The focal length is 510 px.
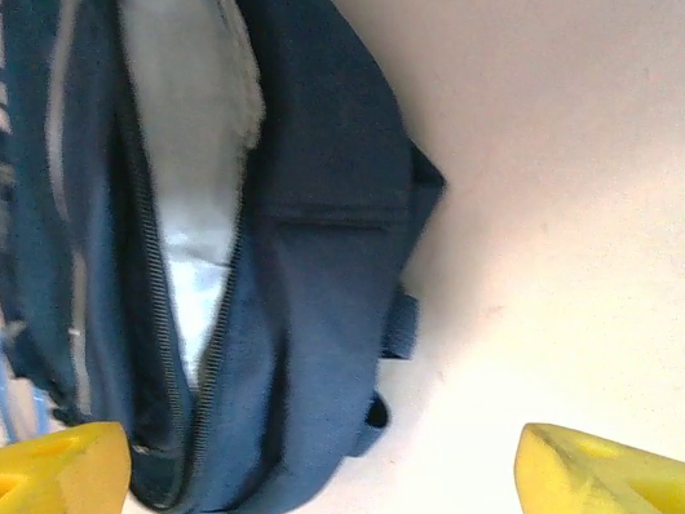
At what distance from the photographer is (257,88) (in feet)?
0.569

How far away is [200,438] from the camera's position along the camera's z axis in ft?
0.604

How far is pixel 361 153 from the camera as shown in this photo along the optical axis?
17.6cm

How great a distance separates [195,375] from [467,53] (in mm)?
150

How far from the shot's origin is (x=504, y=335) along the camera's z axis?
190 millimetres

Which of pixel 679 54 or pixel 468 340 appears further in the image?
pixel 468 340

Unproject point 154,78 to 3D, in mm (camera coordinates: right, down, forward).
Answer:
(-62, -59, 166)

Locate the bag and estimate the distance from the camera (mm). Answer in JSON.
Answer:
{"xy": [318, 217], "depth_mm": 172}

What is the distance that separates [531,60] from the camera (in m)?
0.170

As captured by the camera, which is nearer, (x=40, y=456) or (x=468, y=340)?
(x=40, y=456)

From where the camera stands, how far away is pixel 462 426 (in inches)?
8.17

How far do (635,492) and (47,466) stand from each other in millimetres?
82

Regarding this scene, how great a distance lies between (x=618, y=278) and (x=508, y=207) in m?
0.042

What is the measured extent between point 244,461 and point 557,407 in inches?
4.71

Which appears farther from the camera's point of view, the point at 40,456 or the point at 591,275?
the point at 591,275

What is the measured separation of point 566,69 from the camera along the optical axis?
164 millimetres

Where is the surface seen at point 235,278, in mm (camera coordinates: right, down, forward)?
(-37, 7, 175)

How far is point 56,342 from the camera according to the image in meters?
0.299
